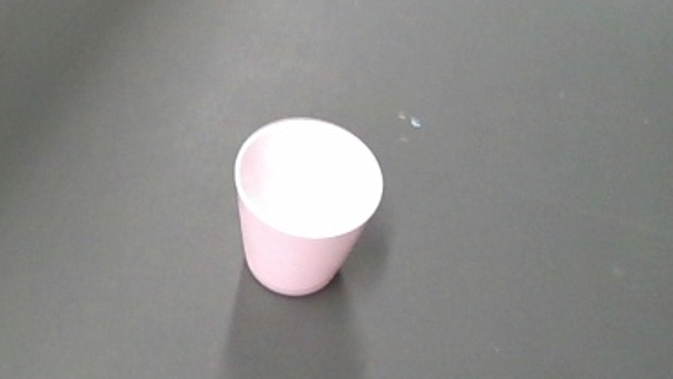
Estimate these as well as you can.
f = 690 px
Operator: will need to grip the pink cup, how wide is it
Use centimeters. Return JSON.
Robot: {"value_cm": 7.4}
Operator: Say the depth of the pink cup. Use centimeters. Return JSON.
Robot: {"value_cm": 39.3}
